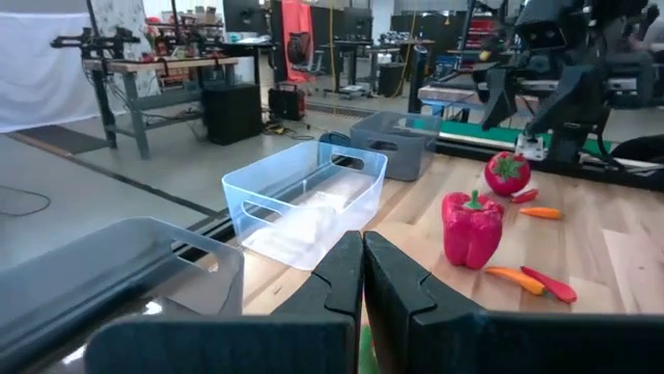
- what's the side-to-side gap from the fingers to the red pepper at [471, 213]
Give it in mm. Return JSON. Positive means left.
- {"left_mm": -130}
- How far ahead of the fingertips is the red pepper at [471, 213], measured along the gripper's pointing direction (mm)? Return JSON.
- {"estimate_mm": 219}
